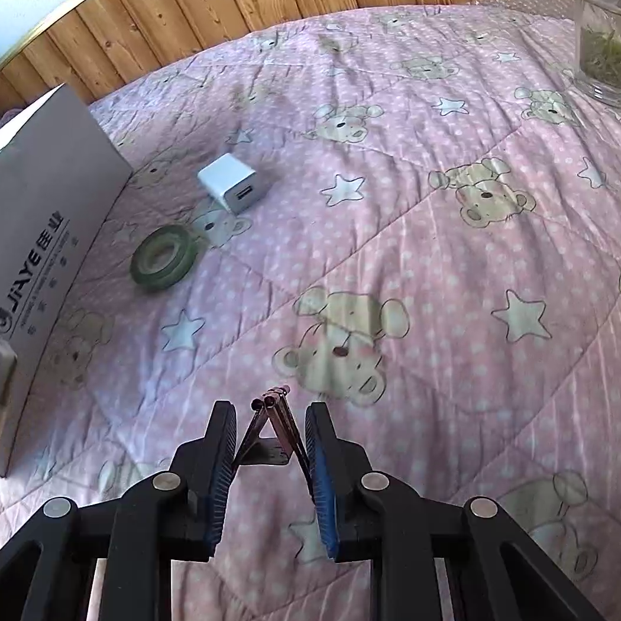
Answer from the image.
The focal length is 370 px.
### Which side of the tape roll do I nudge, right or left, so it ends up farther from the middle of the image? Format: JSON
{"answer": "right"}

### Which way should I slide the crop box to centre the tape roll, right or left? Format: JSON
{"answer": "left"}

